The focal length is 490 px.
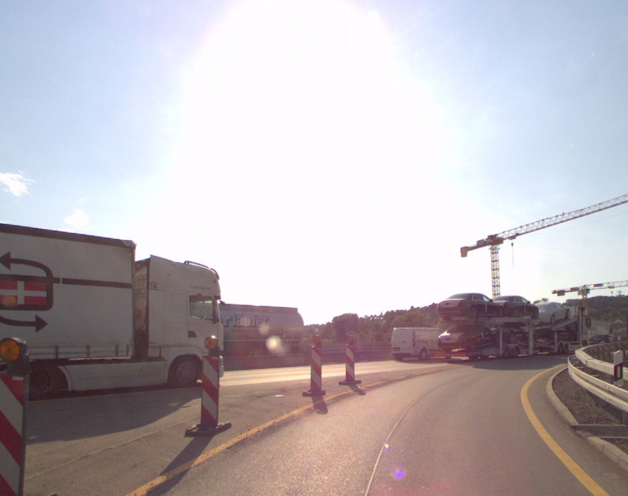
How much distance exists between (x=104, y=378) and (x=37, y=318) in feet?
6.76

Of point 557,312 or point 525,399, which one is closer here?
point 525,399

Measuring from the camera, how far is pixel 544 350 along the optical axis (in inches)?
1318

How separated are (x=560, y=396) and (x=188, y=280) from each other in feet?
34.8

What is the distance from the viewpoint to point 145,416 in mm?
9126

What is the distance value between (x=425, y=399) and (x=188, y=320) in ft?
24.5

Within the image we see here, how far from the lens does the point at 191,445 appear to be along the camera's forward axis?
6.55 metres

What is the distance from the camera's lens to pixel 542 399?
1015cm

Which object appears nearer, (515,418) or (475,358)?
(515,418)

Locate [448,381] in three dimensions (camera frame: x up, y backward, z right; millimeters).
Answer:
(-4172, -14863, 4376)

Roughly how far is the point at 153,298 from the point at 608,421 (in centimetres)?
1154

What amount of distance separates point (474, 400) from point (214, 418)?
5849mm

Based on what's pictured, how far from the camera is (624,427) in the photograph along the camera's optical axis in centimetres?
714

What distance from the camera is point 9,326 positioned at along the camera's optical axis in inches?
457

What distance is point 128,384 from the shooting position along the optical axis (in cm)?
1306

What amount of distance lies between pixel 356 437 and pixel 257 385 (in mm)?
8171

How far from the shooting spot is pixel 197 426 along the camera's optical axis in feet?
24.5

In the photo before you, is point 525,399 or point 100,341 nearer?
point 525,399

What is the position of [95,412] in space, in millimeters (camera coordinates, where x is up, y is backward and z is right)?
(-3179, -9517, -4240)

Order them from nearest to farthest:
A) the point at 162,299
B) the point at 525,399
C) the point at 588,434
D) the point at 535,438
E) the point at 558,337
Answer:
the point at 535,438 → the point at 588,434 → the point at 525,399 → the point at 162,299 → the point at 558,337

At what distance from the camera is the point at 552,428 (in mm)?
7212

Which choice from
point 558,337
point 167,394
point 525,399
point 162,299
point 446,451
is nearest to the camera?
point 446,451

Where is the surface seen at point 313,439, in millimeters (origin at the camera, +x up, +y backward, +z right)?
(-2712, -6720, 5)
